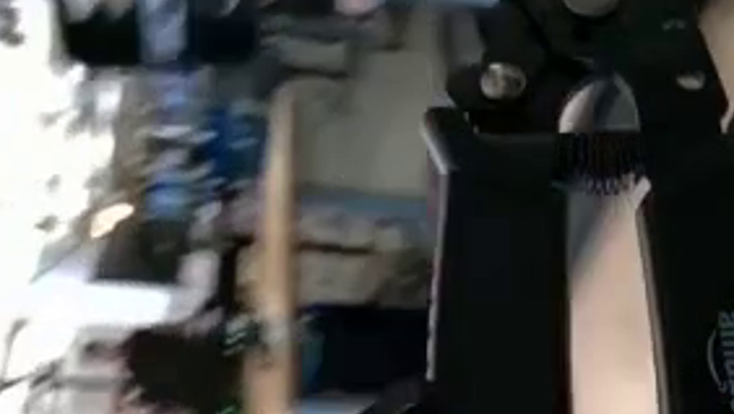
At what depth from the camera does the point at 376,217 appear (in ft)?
13.89

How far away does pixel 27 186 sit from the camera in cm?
369.4

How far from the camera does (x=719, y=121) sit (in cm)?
11.6

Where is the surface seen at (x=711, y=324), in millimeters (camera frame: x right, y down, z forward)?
(41, 14, 96)

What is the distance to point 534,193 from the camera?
11.1 cm

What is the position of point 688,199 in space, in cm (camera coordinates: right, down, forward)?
(4.2, -0.1, 10.7)

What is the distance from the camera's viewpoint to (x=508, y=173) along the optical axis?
114 millimetres

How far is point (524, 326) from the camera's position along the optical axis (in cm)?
10.1

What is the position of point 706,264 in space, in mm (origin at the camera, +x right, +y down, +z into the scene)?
(43, 7, 101)

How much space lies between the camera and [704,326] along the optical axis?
9.6 cm

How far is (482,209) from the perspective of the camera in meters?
0.11

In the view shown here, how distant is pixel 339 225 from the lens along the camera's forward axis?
14.476 ft
